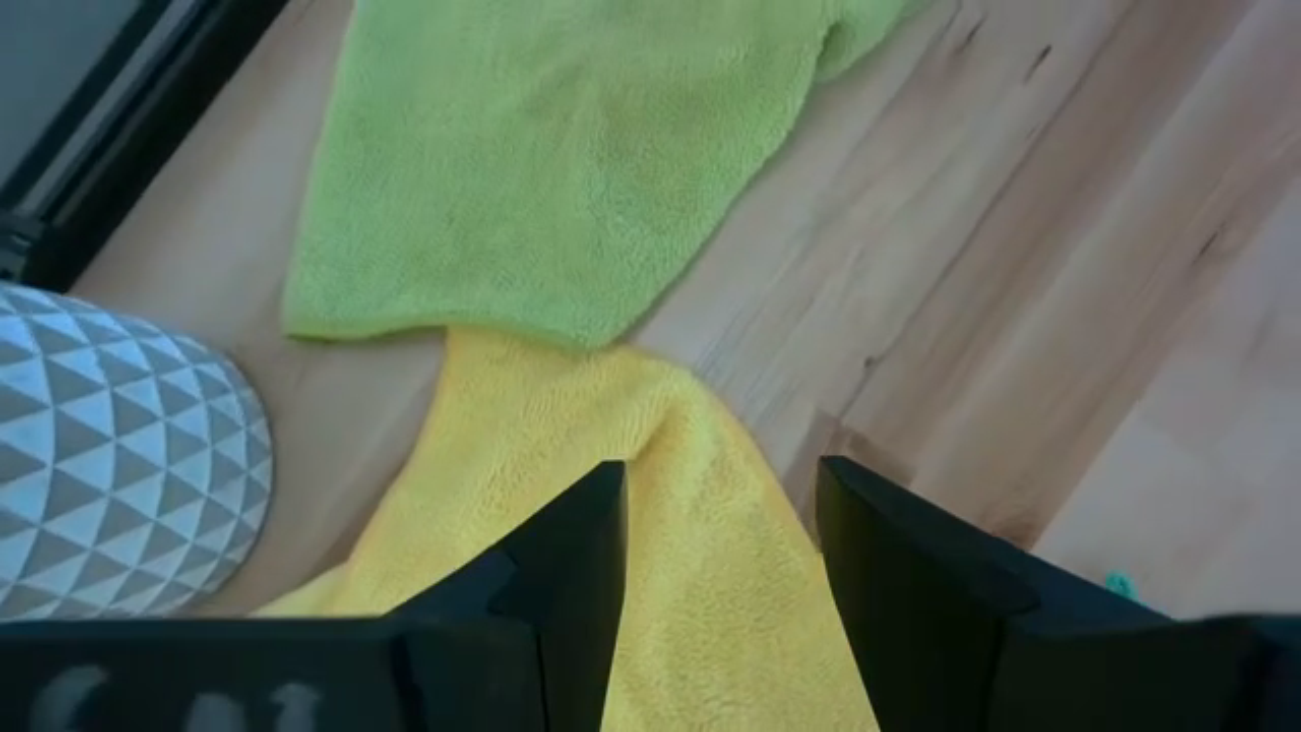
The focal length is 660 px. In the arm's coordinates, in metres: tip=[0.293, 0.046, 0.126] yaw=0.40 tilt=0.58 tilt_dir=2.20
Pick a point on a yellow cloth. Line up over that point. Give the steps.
Yellow cloth: at (671, 529)
Going straight down, the gripper lands at: (742, 504)
Gap right in the picture ≈ -0.026 m
Gap up in the picture ≈ -0.010 m
Picture right, in the arm's axes = (cos(yaw), sin(yaw)) = (cos(0.40), sin(0.40)) = (0.921, 0.389)
Picture up, in the arm's axes = (-sin(yaw), cos(yaw)) = (-0.389, 0.921)
Move = gap right × picture right + gap up × picture up = -0.026 × (0.921, 0.389) + (-0.010) × (-0.389, 0.921) = (-0.020, -0.019) m
Goal = tip + move = (0.293, 0.046) + (-0.020, -0.019) = (0.273, 0.027) m
Length of the move = √((-0.020)² + (-0.019)²) = 0.028 m
Lined up before moving (within 0.02 m)? 0.028 ≥ 0.02, so no
